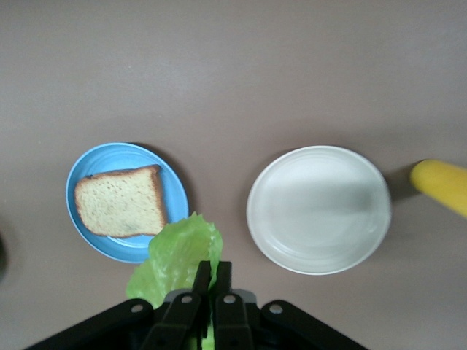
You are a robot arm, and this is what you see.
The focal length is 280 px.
For the beige plate at (318, 209), the width is 20.2 cm.
Of the beige plate at (318, 209) and the leaf at (176, 259), the one with the larger depth is the beige plate.
From the lens, the yellow squeeze bottle at (442, 186) is about 32.8 cm away.
